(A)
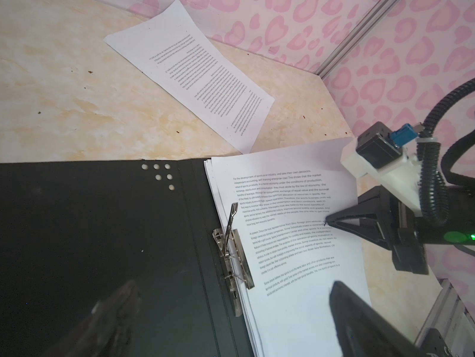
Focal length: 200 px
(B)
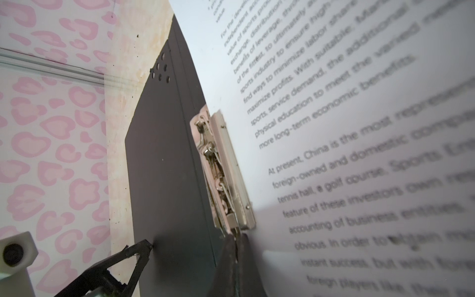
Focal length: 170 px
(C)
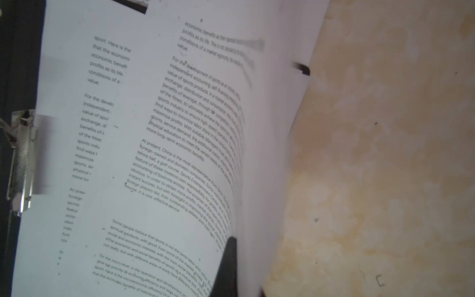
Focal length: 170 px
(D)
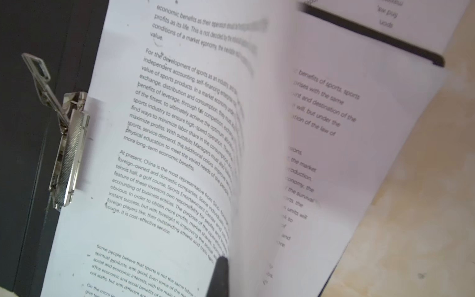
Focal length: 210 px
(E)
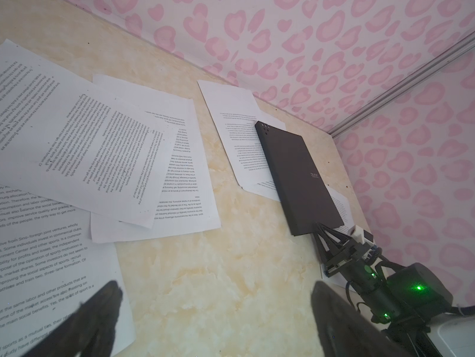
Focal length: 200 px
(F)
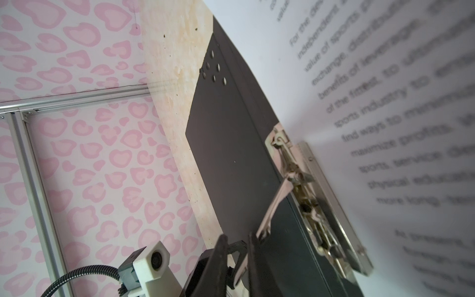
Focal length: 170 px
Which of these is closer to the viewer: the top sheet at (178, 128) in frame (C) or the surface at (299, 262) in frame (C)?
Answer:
The top sheet at (178, 128) in frame (C).
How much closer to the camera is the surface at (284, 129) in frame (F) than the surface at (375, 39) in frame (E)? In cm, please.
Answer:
53.6 cm.
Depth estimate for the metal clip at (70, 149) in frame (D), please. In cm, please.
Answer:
14.2 cm.
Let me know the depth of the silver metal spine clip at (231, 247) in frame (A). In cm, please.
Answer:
25.7 cm.
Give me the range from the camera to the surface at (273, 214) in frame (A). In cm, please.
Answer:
32.9 cm.
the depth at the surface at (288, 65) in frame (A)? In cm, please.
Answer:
69.7 cm.
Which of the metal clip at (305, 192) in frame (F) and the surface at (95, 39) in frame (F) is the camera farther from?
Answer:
The surface at (95, 39) in frame (F).
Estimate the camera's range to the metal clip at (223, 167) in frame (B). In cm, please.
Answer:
10.2 cm.
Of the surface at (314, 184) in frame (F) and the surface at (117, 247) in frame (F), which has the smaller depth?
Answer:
The surface at (314, 184) in frame (F).
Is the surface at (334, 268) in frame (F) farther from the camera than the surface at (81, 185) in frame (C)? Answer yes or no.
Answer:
No.
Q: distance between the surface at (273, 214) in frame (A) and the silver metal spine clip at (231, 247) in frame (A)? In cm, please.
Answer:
10.2 cm.
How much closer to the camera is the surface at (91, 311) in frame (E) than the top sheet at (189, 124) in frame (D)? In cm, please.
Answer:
8.1 cm.
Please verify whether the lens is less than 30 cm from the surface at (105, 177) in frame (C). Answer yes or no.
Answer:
Yes.
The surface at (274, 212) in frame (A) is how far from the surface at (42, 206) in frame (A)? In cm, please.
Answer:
28.9 cm.
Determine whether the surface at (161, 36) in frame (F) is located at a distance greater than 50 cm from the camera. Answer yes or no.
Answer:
No.
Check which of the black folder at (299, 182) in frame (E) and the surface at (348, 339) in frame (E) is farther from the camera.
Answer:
The black folder at (299, 182) in frame (E).
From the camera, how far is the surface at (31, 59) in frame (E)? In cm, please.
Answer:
28.3 cm.
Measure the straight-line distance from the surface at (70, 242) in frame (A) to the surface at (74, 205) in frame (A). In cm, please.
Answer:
3.6 cm.
